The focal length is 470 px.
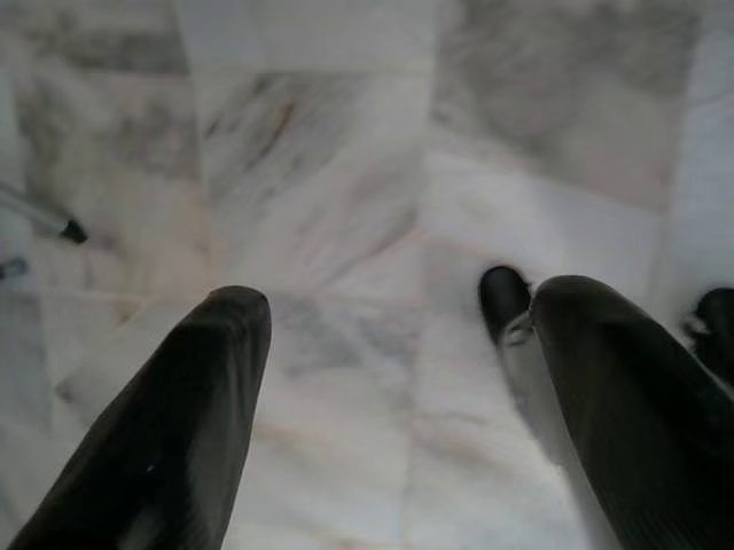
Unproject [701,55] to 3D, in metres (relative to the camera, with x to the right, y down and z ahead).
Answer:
(0.389, -0.263, 0.549)

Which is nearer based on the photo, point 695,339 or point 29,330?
point 695,339

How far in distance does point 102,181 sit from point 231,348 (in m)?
0.84

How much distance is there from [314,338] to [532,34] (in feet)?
1.61

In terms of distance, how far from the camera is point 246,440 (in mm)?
86

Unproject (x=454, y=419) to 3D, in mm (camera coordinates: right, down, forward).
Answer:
(112, 197, 636)

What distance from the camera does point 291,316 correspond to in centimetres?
66.6

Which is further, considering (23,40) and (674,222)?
(23,40)

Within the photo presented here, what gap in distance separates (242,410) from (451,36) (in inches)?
24.57

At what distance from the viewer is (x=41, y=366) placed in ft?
2.68

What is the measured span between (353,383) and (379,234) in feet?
0.70

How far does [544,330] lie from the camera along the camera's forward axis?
96 millimetres

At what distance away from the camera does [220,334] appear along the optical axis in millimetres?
74

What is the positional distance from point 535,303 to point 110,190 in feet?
2.71

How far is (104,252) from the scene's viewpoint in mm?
772

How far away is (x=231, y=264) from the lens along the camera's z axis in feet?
2.24

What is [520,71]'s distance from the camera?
583mm

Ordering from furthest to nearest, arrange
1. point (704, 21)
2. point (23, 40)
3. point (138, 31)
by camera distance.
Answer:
point (23, 40) > point (138, 31) > point (704, 21)

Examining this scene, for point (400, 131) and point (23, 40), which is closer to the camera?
point (400, 131)

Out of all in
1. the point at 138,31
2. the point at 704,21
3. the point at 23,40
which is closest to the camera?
the point at 704,21

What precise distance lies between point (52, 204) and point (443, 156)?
68.3 centimetres

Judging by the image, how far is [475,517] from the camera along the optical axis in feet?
2.11

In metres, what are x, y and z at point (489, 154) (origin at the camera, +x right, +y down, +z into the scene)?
(0.149, -0.158, 0.598)
